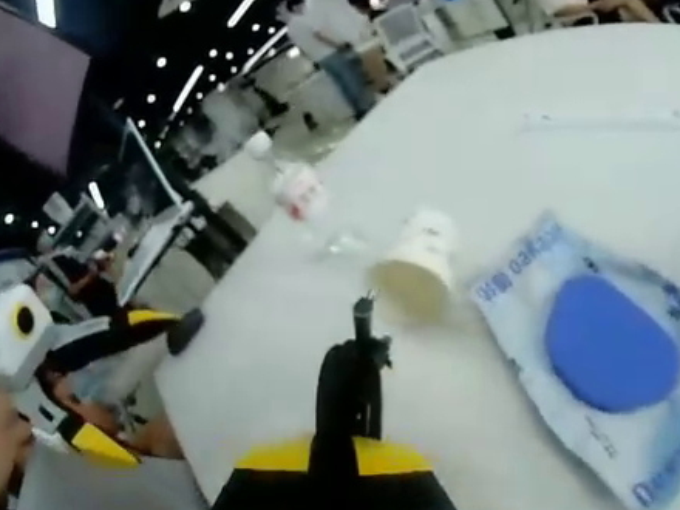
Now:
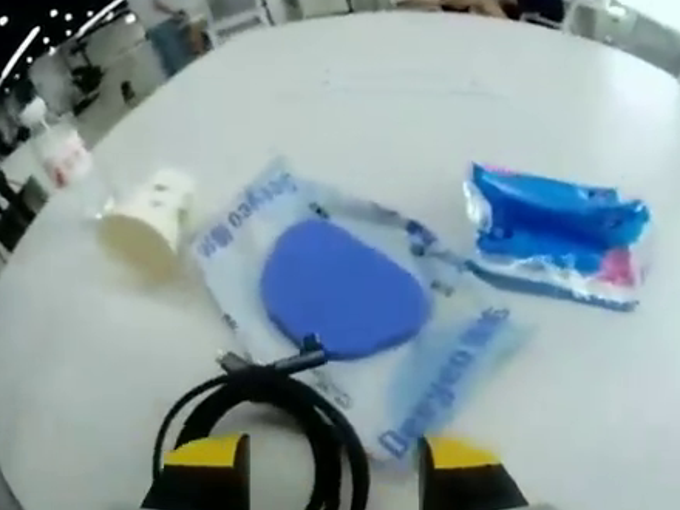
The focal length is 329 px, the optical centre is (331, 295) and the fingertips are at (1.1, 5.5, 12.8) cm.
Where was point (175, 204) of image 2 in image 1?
[447, 249]
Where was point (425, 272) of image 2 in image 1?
out of view
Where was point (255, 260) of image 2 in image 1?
[535, 308]
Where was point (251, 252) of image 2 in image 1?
[529, 300]
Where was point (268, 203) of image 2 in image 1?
[544, 253]
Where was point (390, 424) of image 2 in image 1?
[644, 476]
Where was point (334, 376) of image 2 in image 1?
[605, 427]
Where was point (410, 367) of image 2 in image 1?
[665, 424]
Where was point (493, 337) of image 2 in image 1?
out of view
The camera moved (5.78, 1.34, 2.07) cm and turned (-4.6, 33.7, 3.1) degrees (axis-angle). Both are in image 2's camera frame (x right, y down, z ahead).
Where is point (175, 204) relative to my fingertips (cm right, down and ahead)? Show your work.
Same point in image 1: (447, 249)
Lens distortion: too large to triangulate
Depth ≈ 22.1 cm
Right of the camera ≈ -11.8 cm
Down from the camera ≈ -6.8 cm
From the fingertips = (right, down, depth) - fingertips = (-11.8, -6.8, 22.1) - (1.1, 5.5, 12.8) = (-12.9, -12.3, 9.3) cm
Is that point where the fingertips would close? no
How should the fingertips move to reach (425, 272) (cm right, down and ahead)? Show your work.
Same point in image 1: out of view, so can't triangulate
Depth ≈ 18.3 cm
Right of the camera ≈ 5.4 cm
Down from the camera ≈ -1.3 cm
From the fingertips = (right, down, depth) - fingertips = (5.4, -1.3, 18.3) - (1.1, 5.5, 12.8) = (4.3, -6.8, 5.5) cm
Is that point where the fingertips would close? no
